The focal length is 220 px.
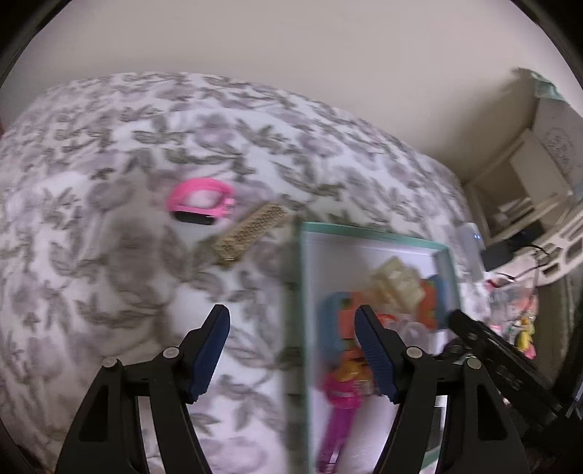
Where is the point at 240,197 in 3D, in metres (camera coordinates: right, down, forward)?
(-0.053, -0.056, 0.229)

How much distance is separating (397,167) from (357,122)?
0.401ft

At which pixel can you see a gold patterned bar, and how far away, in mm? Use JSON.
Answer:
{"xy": [251, 233], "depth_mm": 200}

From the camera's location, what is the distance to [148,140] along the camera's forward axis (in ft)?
0.729

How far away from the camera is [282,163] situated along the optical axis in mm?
265

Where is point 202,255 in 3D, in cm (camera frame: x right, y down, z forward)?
(-8.0, 0.4, 19.3)

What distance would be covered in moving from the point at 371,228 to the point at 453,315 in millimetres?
150

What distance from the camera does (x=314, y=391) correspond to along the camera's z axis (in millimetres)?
170

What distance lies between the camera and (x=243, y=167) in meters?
0.246

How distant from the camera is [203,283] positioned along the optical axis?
18.4 cm

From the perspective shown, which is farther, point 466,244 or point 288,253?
point 466,244

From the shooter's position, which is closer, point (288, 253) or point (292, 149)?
point (288, 253)

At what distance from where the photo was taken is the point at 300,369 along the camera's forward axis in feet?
0.582

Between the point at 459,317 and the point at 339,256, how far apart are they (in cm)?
13.6

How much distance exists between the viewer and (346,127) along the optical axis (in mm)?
351

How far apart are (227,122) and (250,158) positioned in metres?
0.078

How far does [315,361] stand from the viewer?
181mm

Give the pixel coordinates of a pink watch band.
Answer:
[200, 202]

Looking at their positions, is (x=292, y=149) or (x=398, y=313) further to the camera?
(x=292, y=149)
